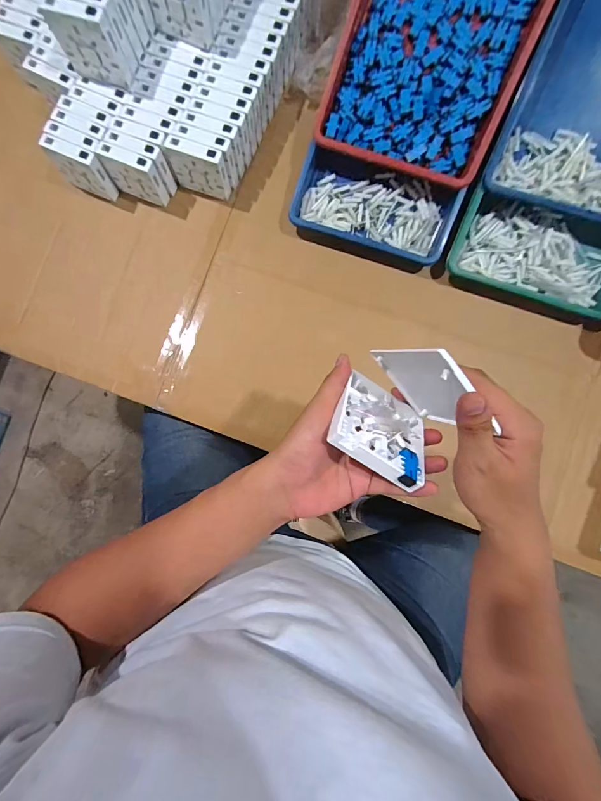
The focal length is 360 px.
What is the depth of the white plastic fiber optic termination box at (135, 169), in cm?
56.2
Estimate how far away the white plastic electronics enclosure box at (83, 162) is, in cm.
56.7
